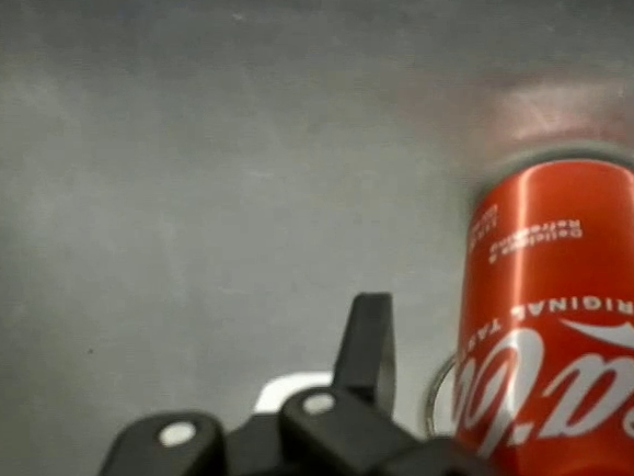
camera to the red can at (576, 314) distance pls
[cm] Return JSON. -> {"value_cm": 15.3}
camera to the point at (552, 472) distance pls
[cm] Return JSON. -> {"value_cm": 13.0}
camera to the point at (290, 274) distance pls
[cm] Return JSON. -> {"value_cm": 23.8}
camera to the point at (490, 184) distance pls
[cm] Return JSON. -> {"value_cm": 20.6}
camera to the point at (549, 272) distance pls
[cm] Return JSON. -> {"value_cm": 16.4}
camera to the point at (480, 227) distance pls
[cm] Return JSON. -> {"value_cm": 20.0}
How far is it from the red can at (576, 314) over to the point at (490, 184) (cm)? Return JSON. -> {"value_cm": 6.0}
